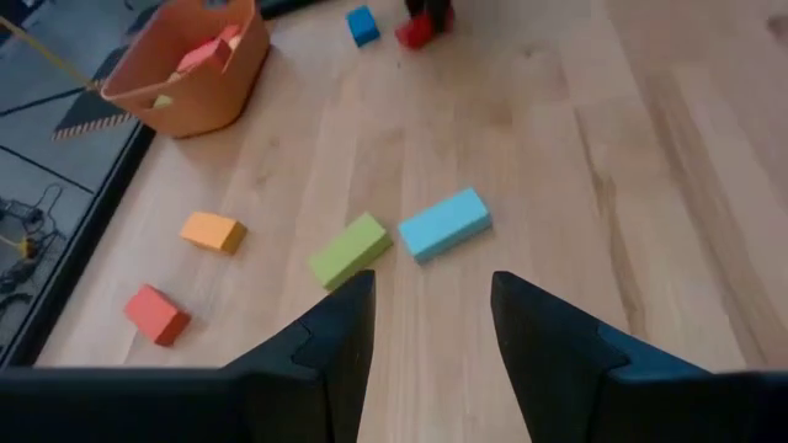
Prompt: How far is the red block at pixel [160, 320] from the end of the gripper fingers? Measure in inches.
Response: 11.6 inches.

Prompt: does the gripper need to shift left to line up with the light blue block at pixel [456, 219]
Answer yes or no.
Response: No.

Prompt: After a 20 inches push forward along its pointing axis, is the end effector still shy of the light blue block at pixel [456, 219]? Answer yes or no.
Response: No.

Prompt: How far ahead, along the approach direction, is the green block at pixel [362, 241] from the gripper fingers? Measure in inches.
Response: 6.9 inches.

